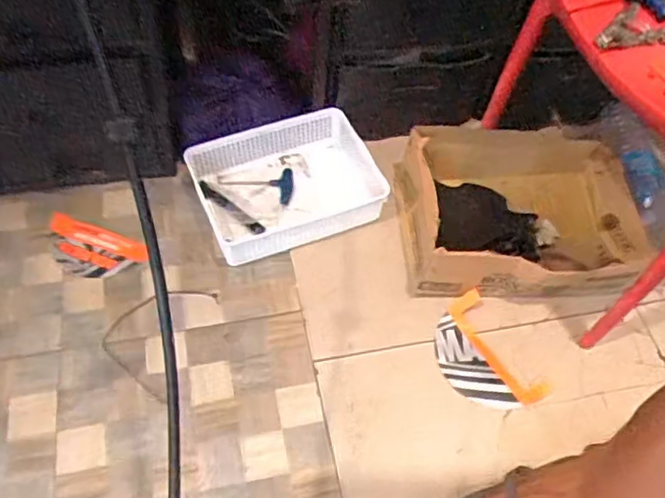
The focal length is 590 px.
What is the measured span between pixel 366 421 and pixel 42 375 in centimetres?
51.1

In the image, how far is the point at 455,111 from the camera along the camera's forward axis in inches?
52.59

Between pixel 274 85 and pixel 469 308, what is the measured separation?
0.56 metres

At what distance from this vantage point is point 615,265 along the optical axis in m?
1.00

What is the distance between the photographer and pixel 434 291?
1.05 metres

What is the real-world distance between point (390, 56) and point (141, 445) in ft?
2.63

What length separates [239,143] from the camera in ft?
3.78

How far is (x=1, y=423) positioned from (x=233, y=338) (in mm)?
364

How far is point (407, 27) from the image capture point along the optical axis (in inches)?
41.25

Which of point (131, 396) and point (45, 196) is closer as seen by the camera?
point (131, 396)

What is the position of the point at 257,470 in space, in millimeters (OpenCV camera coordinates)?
(-112, 330, 885)

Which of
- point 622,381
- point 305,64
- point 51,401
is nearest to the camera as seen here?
point 51,401

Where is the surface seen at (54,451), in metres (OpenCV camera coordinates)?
(-0.410, 0.300, 0.878)

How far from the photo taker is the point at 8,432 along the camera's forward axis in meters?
0.89

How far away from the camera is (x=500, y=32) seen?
1.16 m

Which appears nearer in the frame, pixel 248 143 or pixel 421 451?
pixel 421 451

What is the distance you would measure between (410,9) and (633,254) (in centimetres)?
56.7

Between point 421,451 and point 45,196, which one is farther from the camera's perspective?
point 45,196

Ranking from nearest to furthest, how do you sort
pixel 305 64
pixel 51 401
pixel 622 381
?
pixel 51 401, pixel 622 381, pixel 305 64

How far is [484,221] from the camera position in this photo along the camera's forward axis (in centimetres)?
111.6

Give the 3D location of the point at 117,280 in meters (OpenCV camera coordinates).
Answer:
(-0.376, 0.055, 1.038)

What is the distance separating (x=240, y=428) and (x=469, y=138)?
0.68m

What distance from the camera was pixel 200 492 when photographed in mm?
859
